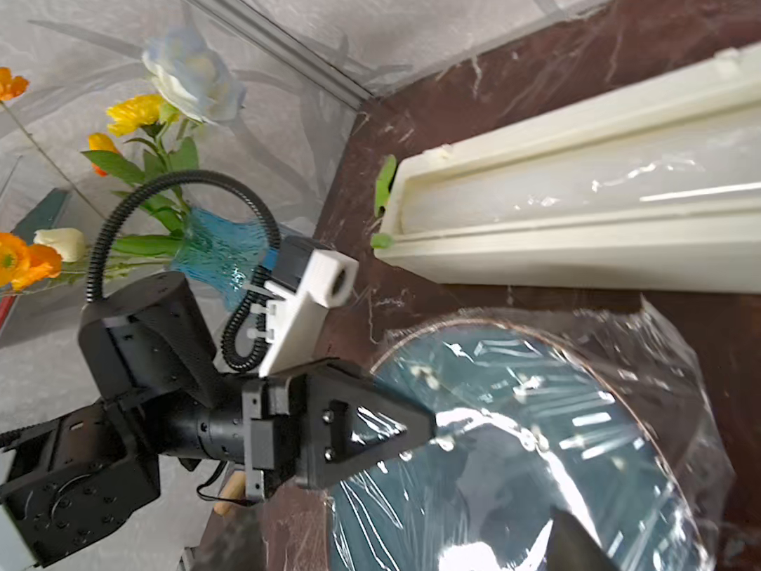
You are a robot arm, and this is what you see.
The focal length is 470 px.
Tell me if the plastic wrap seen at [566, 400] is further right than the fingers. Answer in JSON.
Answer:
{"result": true}
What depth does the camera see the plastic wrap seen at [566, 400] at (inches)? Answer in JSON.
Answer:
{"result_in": 8.7}
